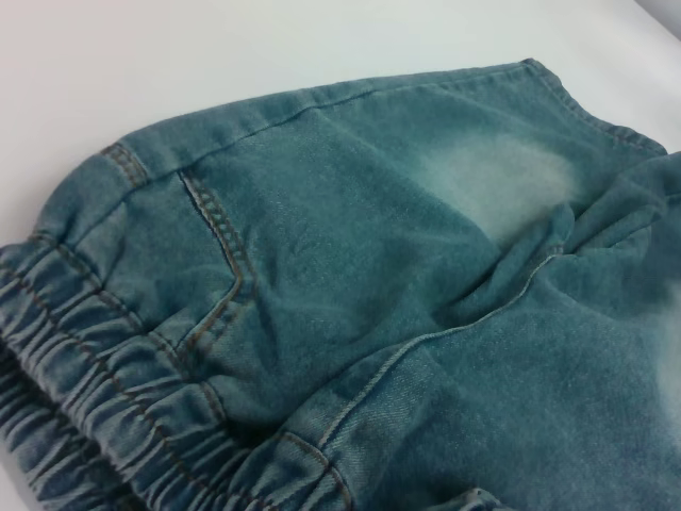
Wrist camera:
Q1. depth from camera for the ruffled waist seen at (96,394)
Measure in millimeters. No need to be exact. Reply in plain English.
A1. The depth is 215 millimeters.

Q2. As seen in the photo, which lies farther from the camera: the spot at pixel (175,349) or the spot at pixel (334,201)? Reply in plain English.
A2. The spot at pixel (334,201), by depth.

Q3. I want to know how far the ruffled waist seen at (96,394) is from the spot at pixel (35,454). Measure in millimeters. No need to be exact. Reply in plain English.
A3. I get 25 millimeters.

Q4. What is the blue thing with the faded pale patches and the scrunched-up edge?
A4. It is a pair of denim pants with an elastic waistband.

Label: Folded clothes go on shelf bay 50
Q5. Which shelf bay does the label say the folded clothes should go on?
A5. Bay 50

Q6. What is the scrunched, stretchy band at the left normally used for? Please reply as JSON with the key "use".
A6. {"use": "holding the garment up snugly around the waist"}

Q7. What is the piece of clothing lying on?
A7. A white surface

